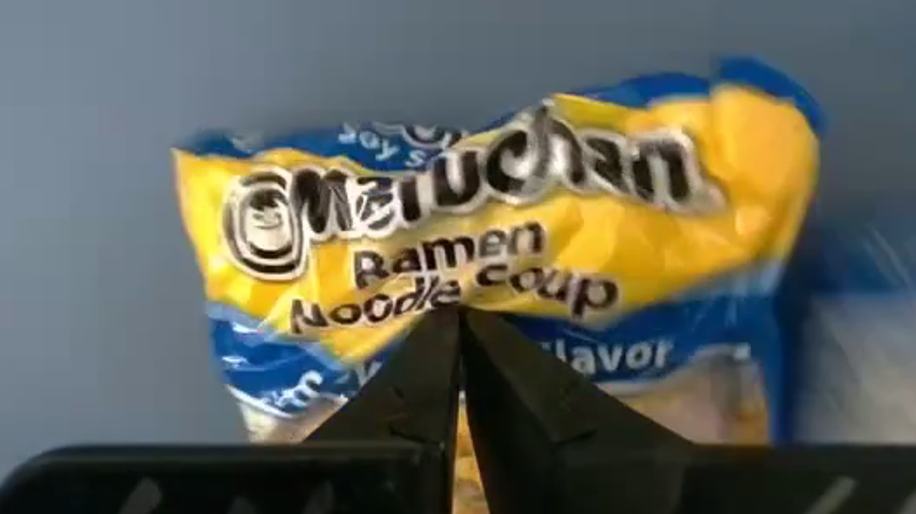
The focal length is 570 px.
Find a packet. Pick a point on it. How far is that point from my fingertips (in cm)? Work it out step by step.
Where the fingertips would meet: at (460, 327), depth ≈ 11.0 cm
Packet: at (598, 217), depth ≈ 9.4 cm
Forward = object depth - fingertip depth = 9.4 - 11.0 = -1.6 cm
Right of the fingertips ≈ 2.2 cm
Down from the fingertips ≈ -2.1 cm
Total distance = √(forward² + right² + down²) = √((-1.6)² + 2.2² + (-2.1)²) = 3.4 cm
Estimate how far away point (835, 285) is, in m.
0.111
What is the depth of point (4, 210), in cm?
15.4
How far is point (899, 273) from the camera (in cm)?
11.0
